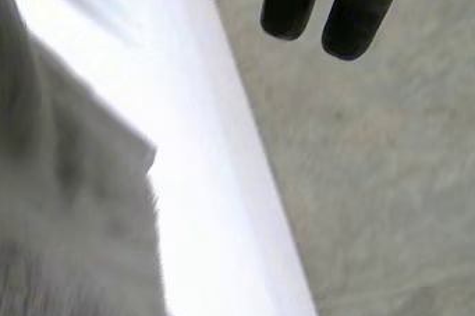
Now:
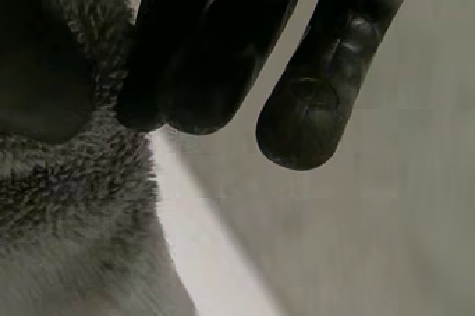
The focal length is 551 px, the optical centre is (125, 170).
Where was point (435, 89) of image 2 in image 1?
out of view
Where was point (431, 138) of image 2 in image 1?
[464, 315]
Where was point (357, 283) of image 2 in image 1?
out of view
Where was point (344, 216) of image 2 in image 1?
out of view
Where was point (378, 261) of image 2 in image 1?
out of view
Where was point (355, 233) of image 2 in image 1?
out of view
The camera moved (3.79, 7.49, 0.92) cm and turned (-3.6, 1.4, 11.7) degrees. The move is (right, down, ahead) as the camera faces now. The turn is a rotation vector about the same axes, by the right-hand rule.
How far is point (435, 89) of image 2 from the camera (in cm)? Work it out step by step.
Match in image 1: out of view, so can't triangulate
Estimated depth ≈ 56.5 cm
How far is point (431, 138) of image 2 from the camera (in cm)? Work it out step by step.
Match in image 1: (464, 315)
Lens distortion: small
Without the rotation = (464, 315) rotated by (3.6, -1.4, -11.7) degrees = (461, 209)
Shift in y = 209 - 138 = 71 px
Pixels from centre = 209 - 170 = 39 px
Depth = (focal length · move down - pixels from centre · move ahead) / shift = (551 · 7.49 - 39 · 0.92) / 71 = (4126.99 - 35.88) / 71 = 4091.11 / 71 = 57.6 cm
